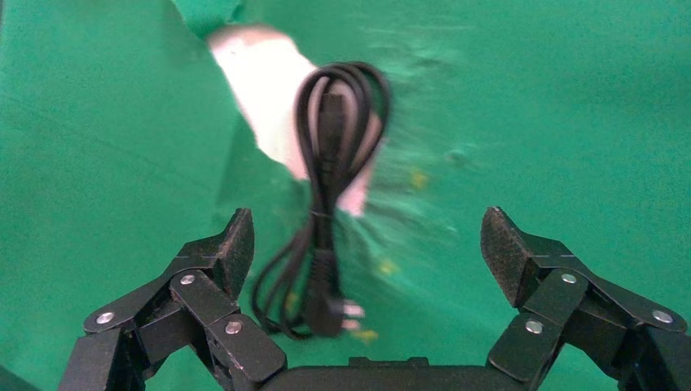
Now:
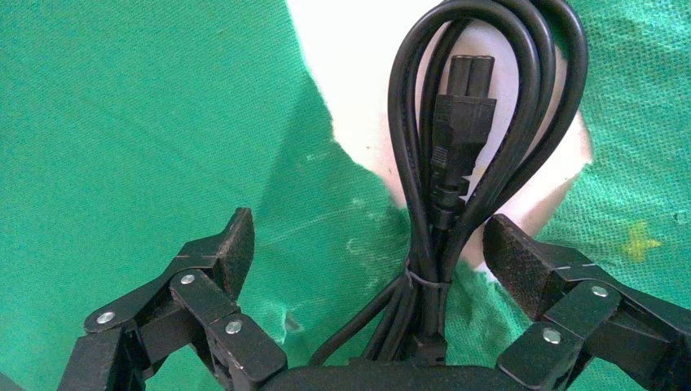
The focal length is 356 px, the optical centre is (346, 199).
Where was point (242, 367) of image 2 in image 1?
on the gripper
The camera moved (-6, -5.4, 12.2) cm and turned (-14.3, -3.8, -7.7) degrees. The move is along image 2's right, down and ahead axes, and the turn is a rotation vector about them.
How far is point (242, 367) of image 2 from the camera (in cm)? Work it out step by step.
In image 1: it moves with the camera, so can't triangulate
Estimated depth ~ 7.5 cm
